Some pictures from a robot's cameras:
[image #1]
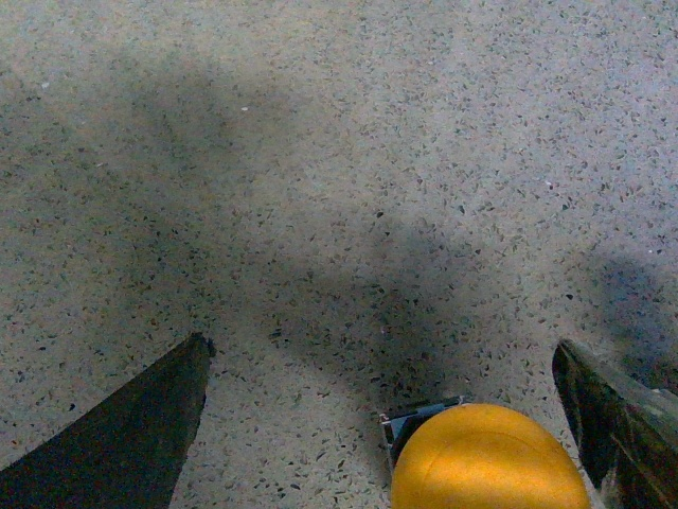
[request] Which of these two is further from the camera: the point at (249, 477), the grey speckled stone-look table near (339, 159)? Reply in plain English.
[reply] Comparing the grey speckled stone-look table near (339, 159) and the point at (249, 477), the more distant object is the grey speckled stone-look table near (339, 159).
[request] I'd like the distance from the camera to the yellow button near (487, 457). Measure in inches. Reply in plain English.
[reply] The yellow button near (487, 457) is at a depth of 3.1 in.
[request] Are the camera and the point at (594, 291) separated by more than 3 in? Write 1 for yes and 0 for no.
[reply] 1
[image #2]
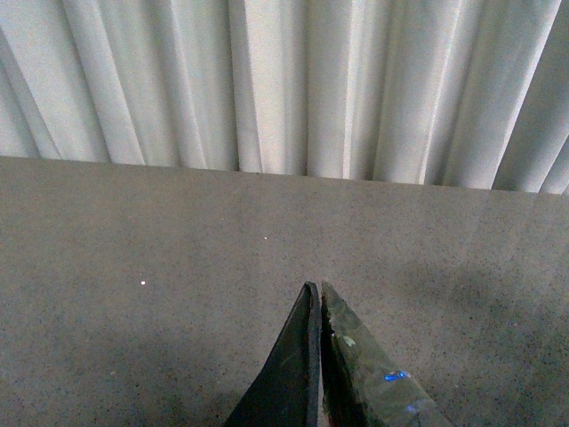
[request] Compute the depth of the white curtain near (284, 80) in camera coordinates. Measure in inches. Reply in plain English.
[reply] Looking through the camera, the white curtain near (284, 80) is about 23.1 in away.
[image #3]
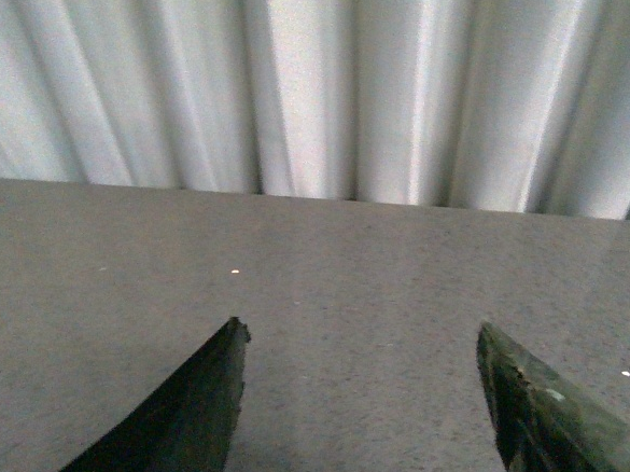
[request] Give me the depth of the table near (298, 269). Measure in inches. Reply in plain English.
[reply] The distance between the camera and the table near (298, 269) comes out to 18.7 in.
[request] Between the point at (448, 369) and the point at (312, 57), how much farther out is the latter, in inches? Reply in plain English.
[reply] Taking the point at (448, 369) as the reference, the point at (312, 57) is farther away by 5.6 in.
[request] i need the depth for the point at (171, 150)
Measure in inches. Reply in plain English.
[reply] From the lens, the point at (171, 150) is about 24.0 in away.
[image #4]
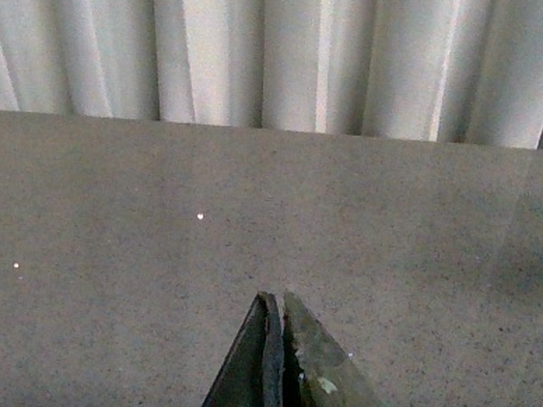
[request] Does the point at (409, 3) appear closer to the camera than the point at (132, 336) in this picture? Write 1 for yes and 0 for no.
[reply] 0
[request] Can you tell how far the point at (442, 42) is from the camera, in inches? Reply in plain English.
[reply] The camera is separated from the point at (442, 42) by 24.6 in.
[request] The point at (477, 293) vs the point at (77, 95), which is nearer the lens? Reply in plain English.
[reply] Looking at the point at (477, 293) and the point at (77, 95), the camera sits closer to the point at (477, 293).
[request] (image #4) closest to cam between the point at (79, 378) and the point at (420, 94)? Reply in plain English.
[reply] The nearer to the camera, of the point at (79, 378) and the point at (420, 94), is the point at (79, 378).
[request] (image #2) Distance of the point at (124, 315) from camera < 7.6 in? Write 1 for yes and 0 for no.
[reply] 0
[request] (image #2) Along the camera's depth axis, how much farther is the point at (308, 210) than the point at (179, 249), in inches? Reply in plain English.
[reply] The difference in camera distance, the point at (308, 210) minus the point at (179, 249), is 3.4 in.
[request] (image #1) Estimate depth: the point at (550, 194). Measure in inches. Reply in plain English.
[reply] From the look of it, the point at (550, 194) is 7.1 in from the camera.
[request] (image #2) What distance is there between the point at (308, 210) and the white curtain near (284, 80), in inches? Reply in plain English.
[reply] The white curtain near (284, 80) lies at a distance from the point at (308, 210) of about 8.6 in.
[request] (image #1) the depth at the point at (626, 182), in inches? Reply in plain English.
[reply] The z-distance from the camera to the point at (626, 182) is 7.1 in.
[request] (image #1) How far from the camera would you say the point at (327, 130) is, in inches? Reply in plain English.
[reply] The distance between the lens and the point at (327, 130) is 7.8 in.
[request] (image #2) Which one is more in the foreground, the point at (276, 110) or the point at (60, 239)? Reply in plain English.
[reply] Between the point at (276, 110) and the point at (60, 239), the one closer to the camera is the point at (60, 239).
